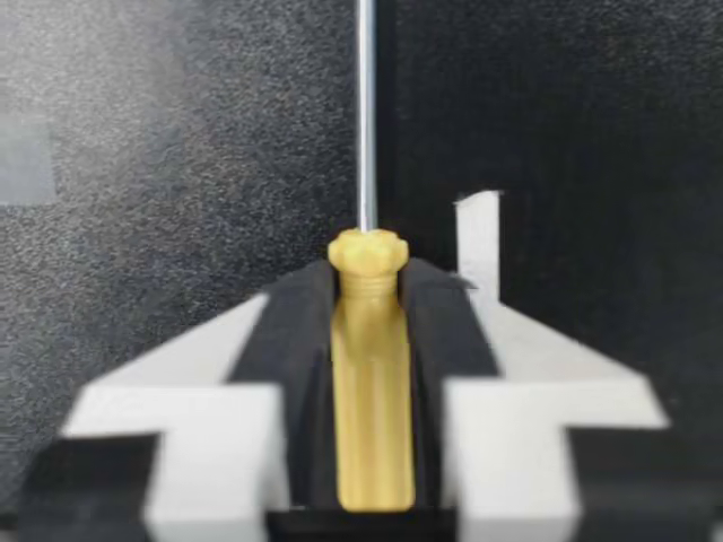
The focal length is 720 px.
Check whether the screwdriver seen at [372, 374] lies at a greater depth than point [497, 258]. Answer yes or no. no
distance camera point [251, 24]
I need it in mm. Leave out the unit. 157
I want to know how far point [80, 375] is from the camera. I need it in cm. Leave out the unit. 17.8
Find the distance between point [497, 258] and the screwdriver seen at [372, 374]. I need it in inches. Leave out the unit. 2.0
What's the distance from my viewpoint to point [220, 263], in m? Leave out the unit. 0.170
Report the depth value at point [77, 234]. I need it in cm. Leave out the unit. 17.0
